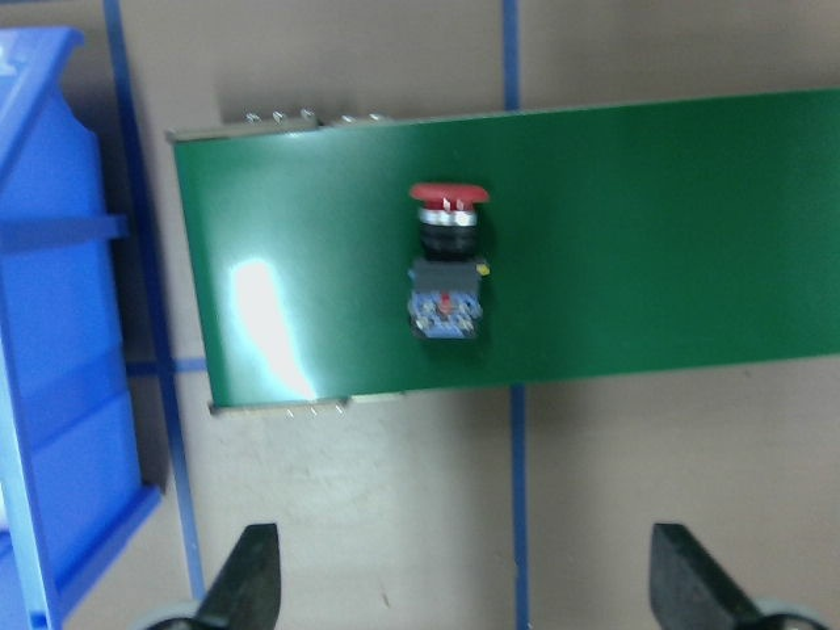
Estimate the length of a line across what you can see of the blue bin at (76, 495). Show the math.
Physical span ≈ 30.9 cm
Opposite edges: (79, 33), (79, 600)
Span in the image = 600 - 33 = 567 px
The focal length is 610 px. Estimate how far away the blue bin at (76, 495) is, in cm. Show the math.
Distance from the camera = focal length · physical span / span in the image = 610 · 30.9 / 567 = 33.2 cm
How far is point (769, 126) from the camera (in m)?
0.324
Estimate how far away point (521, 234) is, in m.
0.333
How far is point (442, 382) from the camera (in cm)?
34.8
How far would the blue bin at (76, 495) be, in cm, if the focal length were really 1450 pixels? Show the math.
Distance from the camera = focal length · physical span / span in the image = 1450 · 30.9 / 567 = 79.0 cm
